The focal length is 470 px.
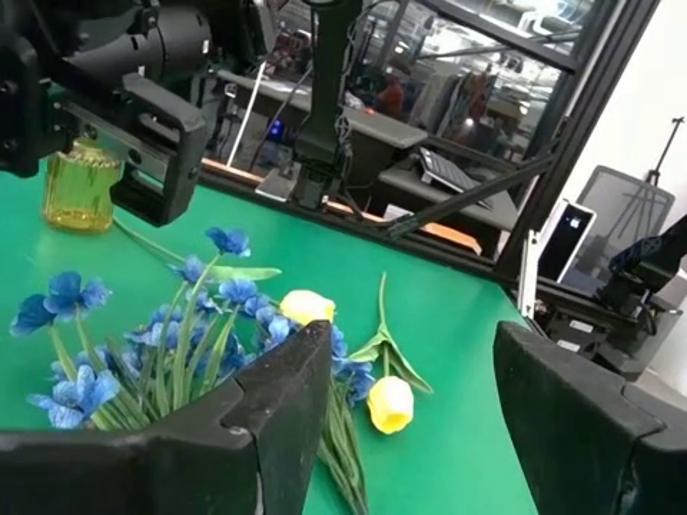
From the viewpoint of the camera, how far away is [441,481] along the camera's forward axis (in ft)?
1.124

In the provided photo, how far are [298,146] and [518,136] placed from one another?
3.232 m

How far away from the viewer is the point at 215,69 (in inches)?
11.86

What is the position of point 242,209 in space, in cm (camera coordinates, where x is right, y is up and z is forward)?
(-15.2, 7.3, 71.8)

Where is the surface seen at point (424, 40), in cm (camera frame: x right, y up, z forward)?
(59.9, 159.7, 338.2)

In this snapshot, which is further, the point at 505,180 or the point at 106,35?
the point at 505,180

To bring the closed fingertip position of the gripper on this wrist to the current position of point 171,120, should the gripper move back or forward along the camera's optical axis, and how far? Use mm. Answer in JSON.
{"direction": "forward", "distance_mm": 79}

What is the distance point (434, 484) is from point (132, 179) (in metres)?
0.287

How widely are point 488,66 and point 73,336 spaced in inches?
143.58

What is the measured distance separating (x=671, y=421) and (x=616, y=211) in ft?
11.193

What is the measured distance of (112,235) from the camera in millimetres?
516

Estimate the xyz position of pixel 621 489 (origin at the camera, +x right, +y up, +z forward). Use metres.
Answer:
(0.037, -0.031, 0.058)

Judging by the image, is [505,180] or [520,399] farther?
[505,180]

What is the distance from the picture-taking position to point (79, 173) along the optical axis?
0.470 m

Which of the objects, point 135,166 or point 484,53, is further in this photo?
point 484,53

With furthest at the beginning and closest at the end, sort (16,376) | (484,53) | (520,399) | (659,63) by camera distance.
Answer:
(484,53) > (659,63) > (16,376) > (520,399)

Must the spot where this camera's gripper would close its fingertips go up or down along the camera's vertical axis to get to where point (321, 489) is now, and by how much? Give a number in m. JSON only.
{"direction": "down", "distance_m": 0.135}

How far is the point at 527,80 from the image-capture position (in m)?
3.426

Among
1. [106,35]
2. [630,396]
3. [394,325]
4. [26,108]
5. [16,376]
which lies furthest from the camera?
[394,325]

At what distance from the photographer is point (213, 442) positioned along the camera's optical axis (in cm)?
5.6

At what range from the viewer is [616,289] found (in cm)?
84.3

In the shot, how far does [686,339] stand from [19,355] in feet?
12.461

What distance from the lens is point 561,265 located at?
210.4 cm

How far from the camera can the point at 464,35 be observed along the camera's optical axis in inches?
132.68

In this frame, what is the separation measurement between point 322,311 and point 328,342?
35.2 cm

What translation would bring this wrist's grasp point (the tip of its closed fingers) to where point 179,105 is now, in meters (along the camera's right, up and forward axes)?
(-0.083, 0.082, 0.084)

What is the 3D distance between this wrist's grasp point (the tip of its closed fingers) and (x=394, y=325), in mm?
444
